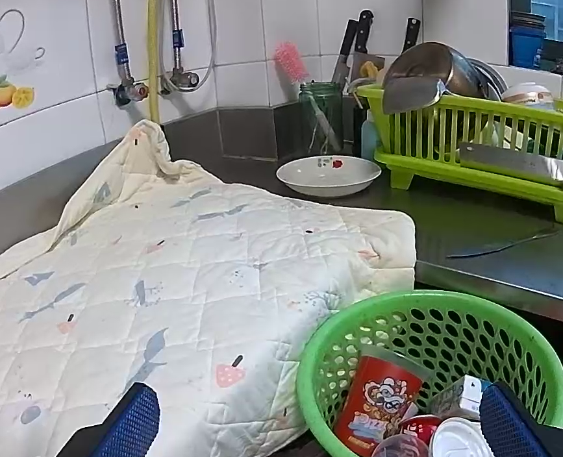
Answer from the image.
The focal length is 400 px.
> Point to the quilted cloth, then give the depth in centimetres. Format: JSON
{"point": [162, 287], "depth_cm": 44.2}
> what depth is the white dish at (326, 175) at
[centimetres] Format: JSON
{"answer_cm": 74.4}
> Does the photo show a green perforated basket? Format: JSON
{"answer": true}
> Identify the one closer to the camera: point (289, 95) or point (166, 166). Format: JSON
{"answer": "point (166, 166)"}
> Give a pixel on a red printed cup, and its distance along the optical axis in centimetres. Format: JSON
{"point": [379, 403], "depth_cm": 37.4}
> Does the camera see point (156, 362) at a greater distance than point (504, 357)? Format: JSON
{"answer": false}
